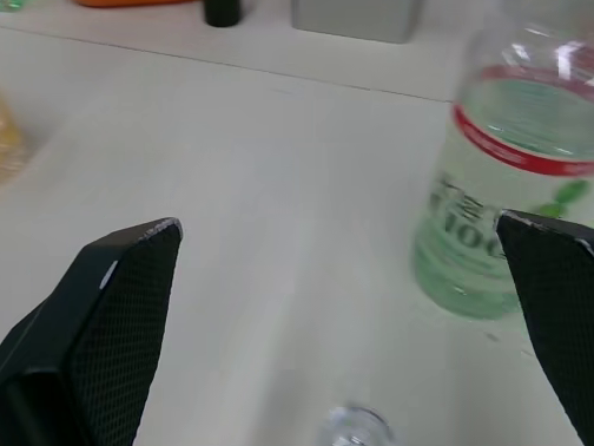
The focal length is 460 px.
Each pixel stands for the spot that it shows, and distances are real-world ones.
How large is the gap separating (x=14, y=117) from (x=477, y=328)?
33.1cm

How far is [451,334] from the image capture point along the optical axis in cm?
21.8

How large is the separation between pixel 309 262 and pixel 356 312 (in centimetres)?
3.7

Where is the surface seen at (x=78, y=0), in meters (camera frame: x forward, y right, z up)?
(0.428, -0.210, 0.213)

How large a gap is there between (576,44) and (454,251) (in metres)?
0.097

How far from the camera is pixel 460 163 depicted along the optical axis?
17.8cm

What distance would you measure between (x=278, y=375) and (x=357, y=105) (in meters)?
0.207

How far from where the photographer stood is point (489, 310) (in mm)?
216

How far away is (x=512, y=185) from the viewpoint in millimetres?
169

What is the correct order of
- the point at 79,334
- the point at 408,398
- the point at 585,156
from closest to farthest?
the point at 79,334 → the point at 585,156 → the point at 408,398

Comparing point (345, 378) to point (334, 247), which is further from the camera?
point (334, 247)

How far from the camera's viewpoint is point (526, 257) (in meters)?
0.092

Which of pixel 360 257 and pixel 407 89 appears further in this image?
pixel 407 89

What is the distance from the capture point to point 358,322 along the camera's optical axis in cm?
22.2

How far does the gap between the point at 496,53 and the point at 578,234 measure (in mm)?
101

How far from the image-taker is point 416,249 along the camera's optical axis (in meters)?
0.233

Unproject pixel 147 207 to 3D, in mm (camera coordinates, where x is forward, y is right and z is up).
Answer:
(269, -87, 9)

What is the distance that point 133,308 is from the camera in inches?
2.99

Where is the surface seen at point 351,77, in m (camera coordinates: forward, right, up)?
(0.361, 0.044, 0.116)

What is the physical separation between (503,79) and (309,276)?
13.0 centimetres

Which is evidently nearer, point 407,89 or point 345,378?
point 345,378

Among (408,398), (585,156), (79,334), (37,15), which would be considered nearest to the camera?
(79,334)

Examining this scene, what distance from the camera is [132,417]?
0.247 feet
